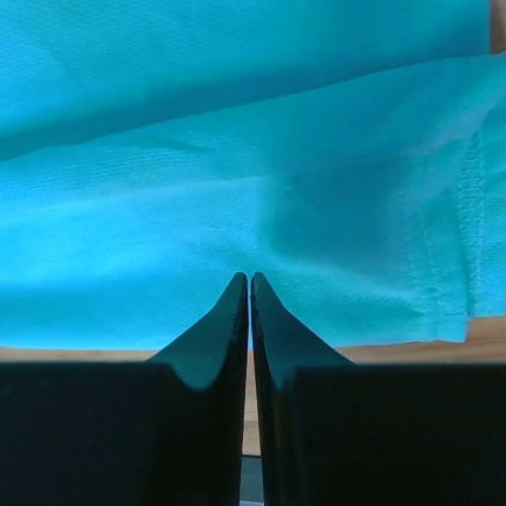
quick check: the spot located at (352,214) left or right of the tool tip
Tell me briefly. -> The answer is right.
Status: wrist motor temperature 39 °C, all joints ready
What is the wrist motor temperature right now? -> 39 °C
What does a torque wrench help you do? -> It helps you tighten a bolt or nut to a specific torque.
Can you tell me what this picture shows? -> A dark two-fingered gripper points toward a folded piece of bright turquoise fabric with stitching near its edge, lying on a wood-look surface.
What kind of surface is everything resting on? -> A light brown, wood-look surface
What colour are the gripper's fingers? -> The gripper's fingers are black or very dark.
